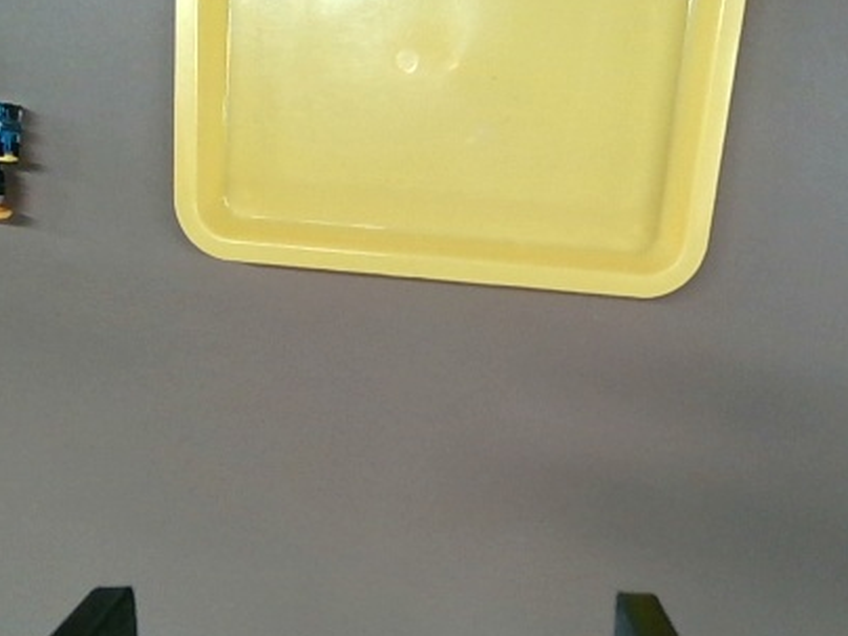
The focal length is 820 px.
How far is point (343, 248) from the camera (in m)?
0.53
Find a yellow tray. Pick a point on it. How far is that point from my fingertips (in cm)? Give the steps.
Where the fingertips would meet: pixel (384, 609), depth ≈ 16.4 cm
Yellow tray: pixel (458, 28), depth ≈ 50.4 cm
Ahead = object depth - fingertip depth = 50.4 - 16.4 = 34.0 cm
Right of the fingertips ≈ 2.4 cm
Down from the fingertips ≈ -23.7 cm
Distance = √(ahead² + right² + down²) = √(34.0² + 2.4² + (-23.7)²) = 41.5 cm
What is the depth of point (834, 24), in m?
0.49
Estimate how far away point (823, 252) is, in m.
0.52
